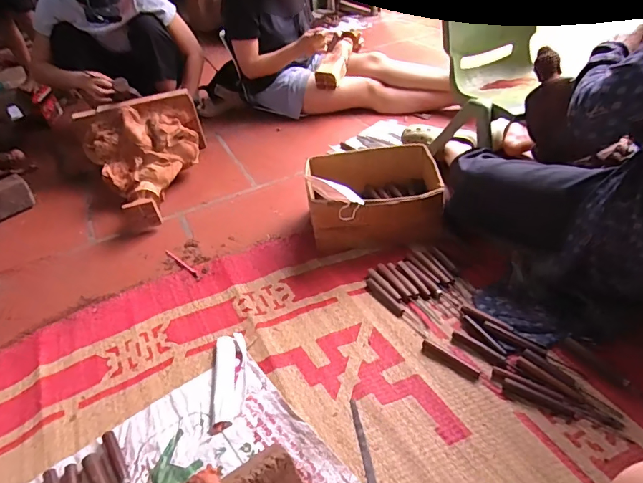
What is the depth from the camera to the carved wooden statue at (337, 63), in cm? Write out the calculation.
Edge pixels: (353, 30), (320, 89)
Real span parallel to the image plane ≈ 26.8 cm
Apparent span = √((353 - 320)² + (89 - 30)²) = 68 px
Focal length ≈ 450 px
Distance from the camera = focal length · real span / apparent span = 450 · 26.8 / 68 = 177.4 cm
